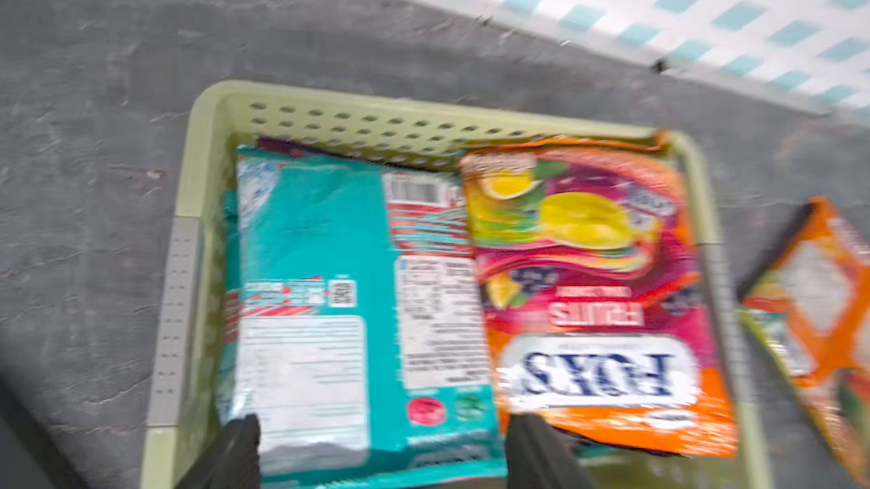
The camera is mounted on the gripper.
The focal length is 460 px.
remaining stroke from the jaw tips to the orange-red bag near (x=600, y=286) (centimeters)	13.0
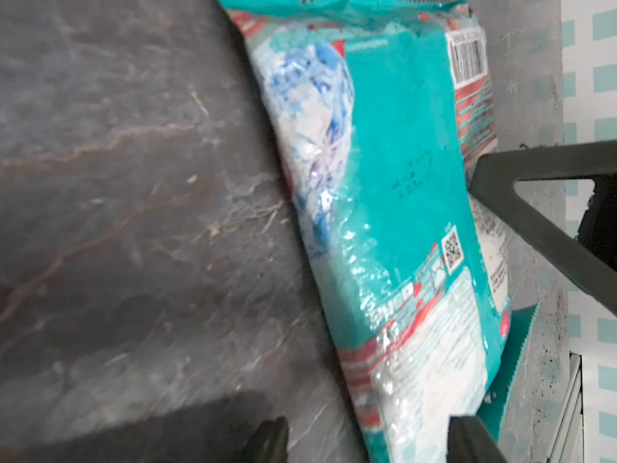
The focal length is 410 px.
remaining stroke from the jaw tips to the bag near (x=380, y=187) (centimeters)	3.9
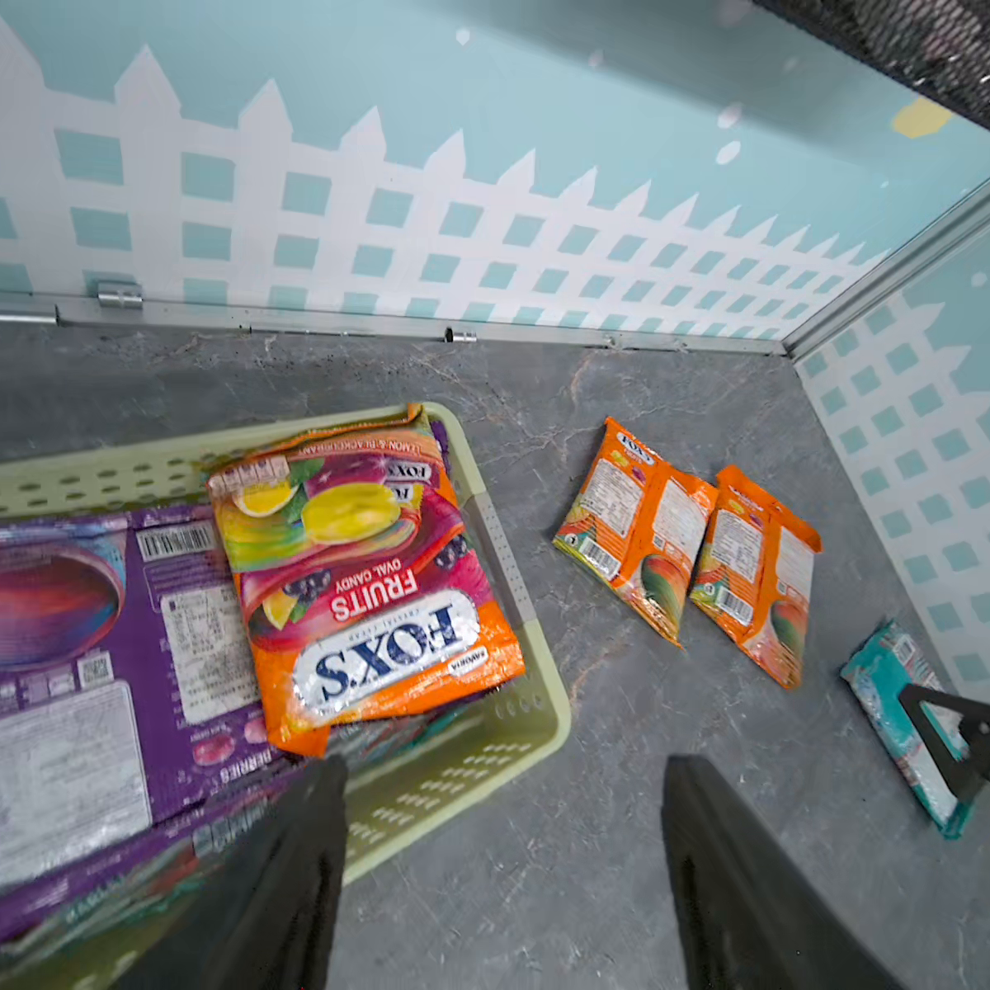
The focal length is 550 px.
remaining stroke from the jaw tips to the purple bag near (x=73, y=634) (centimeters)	13.0
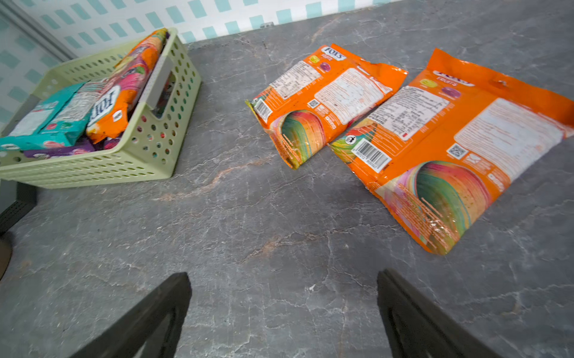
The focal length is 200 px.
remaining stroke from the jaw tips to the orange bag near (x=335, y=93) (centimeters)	20.7
